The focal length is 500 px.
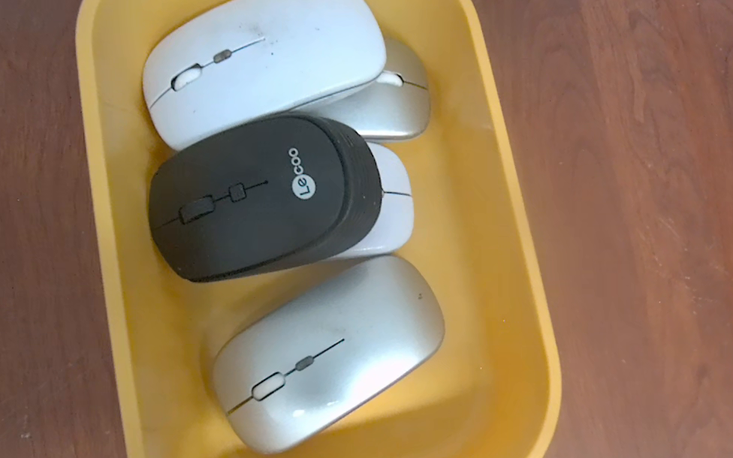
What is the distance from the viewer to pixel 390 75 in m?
0.281

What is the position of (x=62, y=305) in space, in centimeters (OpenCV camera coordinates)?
(-14.0, 3.7, 26.9)

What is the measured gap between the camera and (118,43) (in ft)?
0.809

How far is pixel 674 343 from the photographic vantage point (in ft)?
0.878

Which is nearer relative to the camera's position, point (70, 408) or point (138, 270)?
point (138, 270)

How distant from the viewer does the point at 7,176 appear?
0.943ft

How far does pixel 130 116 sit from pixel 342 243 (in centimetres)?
10.0

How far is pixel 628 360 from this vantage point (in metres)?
0.264

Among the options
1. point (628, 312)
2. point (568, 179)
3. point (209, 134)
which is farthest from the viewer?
point (568, 179)

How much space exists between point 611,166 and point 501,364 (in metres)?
0.145

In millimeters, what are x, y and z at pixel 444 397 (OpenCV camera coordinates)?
(41, 83, 254)

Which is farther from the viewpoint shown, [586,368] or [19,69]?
[19,69]

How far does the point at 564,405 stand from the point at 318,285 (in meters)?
0.146

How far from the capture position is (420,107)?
0.283 metres

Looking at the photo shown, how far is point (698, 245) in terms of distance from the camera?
286 millimetres

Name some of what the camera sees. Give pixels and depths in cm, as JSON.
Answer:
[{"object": "storage box", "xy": [517, 232], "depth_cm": 21.6}]

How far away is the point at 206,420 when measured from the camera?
241mm

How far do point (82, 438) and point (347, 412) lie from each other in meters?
0.121
